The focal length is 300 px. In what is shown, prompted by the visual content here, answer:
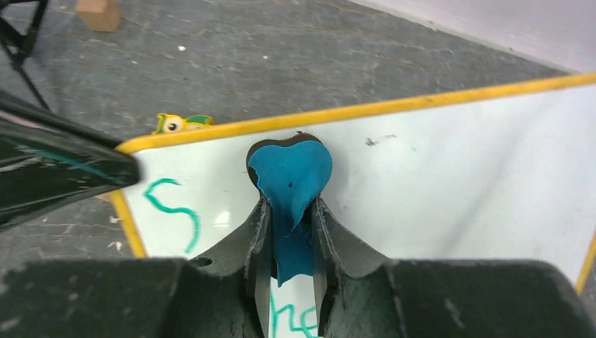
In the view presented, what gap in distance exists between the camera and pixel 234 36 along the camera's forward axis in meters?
0.358

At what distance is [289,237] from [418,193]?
0.094 meters

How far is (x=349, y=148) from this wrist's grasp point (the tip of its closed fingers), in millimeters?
44

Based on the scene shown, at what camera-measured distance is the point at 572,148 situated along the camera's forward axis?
0.650ft

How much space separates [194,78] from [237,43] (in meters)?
0.067

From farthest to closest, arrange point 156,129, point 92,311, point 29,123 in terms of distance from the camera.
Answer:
1. point 156,129
2. point 29,123
3. point 92,311

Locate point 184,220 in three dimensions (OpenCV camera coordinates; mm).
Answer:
(-58, 26, 158)

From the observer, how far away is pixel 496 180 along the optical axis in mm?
197

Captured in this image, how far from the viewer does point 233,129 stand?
0.145 metres

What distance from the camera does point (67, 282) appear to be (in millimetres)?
33

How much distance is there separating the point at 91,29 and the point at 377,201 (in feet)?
1.235

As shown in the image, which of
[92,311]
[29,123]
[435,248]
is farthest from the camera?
[435,248]

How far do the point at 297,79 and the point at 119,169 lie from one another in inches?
9.60

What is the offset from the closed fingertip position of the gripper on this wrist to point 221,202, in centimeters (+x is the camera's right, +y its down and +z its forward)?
(-3.8, 0.0, 0.9)

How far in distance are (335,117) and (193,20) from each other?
0.982 feet

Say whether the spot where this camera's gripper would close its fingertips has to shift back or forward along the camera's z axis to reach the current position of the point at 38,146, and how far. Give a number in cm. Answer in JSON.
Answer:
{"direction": "back", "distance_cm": 3.3}

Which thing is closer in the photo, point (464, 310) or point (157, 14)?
point (464, 310)

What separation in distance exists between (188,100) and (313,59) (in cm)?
14.9

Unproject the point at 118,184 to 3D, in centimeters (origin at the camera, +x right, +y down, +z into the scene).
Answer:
(-8.2, 0.7, 13.9)

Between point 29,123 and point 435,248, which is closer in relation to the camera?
point 29,123

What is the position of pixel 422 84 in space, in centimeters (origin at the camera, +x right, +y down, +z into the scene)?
(14.5, -9.8, 34.8)

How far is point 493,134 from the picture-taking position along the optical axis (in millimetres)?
186

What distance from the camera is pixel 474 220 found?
7.98 inches

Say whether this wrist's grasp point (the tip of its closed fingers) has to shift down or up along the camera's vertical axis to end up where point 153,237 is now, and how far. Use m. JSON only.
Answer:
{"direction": "down", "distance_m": 0.018}

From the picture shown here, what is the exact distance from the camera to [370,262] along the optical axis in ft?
0.241

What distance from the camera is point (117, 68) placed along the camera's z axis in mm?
337

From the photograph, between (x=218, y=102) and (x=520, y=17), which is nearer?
(x=218, y=102)
